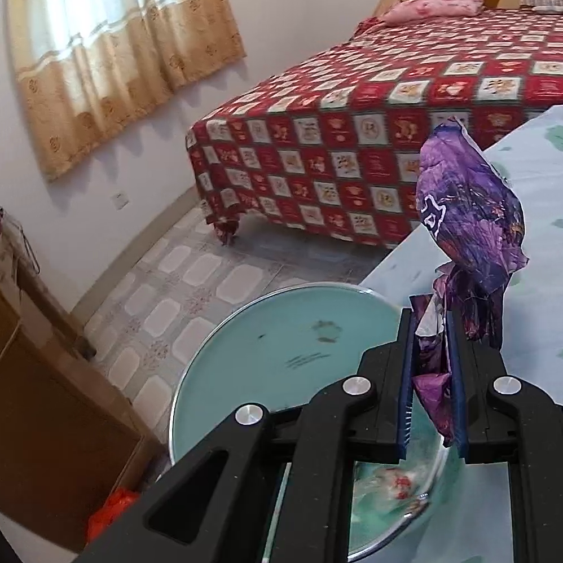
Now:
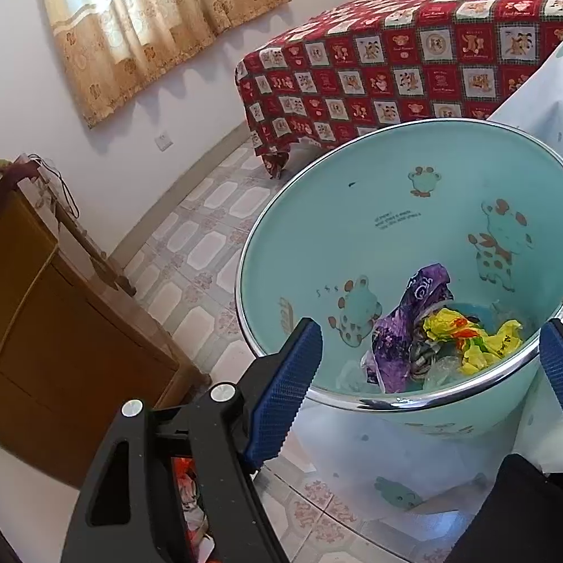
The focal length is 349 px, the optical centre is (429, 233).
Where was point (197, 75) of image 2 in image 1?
[153, 132]
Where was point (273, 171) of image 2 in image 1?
[224, 238]
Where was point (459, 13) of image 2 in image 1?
[391, 97]
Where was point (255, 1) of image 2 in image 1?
[211, 57]
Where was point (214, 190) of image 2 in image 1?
[168, 253]
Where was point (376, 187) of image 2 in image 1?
[284, 337]
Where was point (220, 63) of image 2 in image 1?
[176, 120]
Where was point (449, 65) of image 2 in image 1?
[384, 150]
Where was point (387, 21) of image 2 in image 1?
[323, 103]
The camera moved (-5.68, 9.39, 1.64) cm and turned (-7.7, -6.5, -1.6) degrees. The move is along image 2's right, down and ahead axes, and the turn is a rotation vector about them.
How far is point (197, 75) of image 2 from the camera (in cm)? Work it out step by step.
Same point in image 1: (153, 132)
Lens distortion: too large to triangulate
Estimated depth ≈ 155.0 cm
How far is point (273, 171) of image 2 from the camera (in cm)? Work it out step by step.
Same point in image 1: (224, 238)
Lens distortion: too large to triangulate
Estimated depth ≈ 145.7 cm
